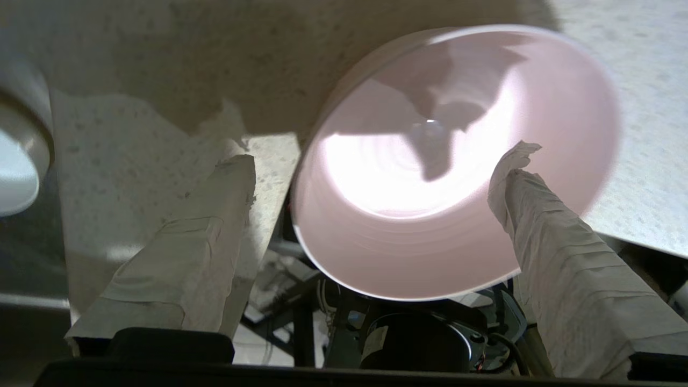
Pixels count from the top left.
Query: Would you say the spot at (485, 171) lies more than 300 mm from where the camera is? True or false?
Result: false
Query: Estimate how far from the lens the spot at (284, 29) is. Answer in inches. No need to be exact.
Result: approx. 5 in
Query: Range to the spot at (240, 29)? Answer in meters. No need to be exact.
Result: approx. 0.14 m
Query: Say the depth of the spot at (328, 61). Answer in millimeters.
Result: approx. 148 mm
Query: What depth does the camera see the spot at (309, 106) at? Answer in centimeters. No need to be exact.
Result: approx. 16 cm
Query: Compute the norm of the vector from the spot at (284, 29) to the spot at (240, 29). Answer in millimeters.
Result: approx. 17 mm
